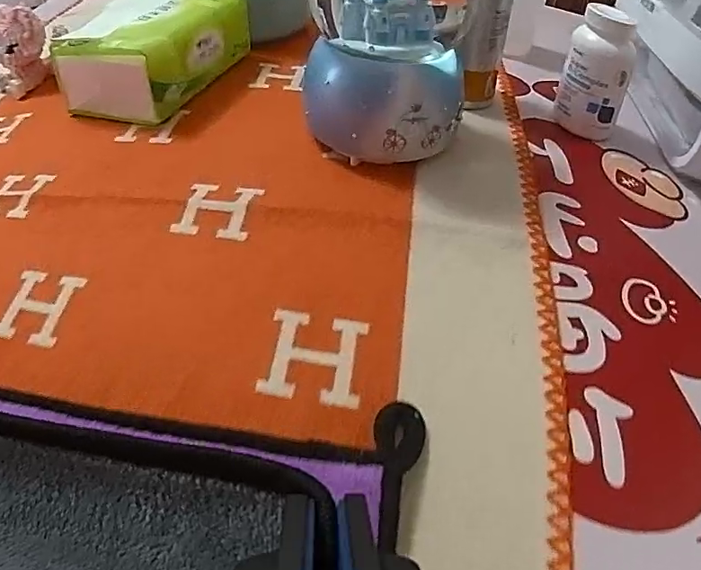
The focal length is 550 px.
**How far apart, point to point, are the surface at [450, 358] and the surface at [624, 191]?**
Approximately 8.1 inches.

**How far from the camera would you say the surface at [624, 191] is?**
Approximately 13.6 inches.

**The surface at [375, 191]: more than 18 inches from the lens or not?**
No.

